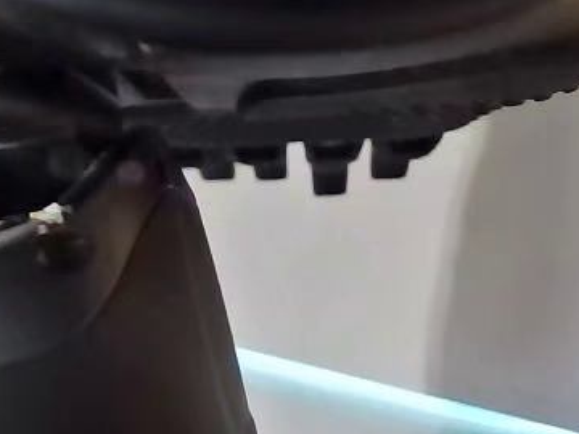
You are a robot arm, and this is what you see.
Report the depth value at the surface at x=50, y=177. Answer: approx. 6.8 centimetres
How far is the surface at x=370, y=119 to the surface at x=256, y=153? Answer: approx. 2.2 centimetres
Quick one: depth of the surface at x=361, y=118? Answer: approx. 7.5 centimetres
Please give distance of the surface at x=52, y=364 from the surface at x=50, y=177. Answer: approx. 2.6 centimetres
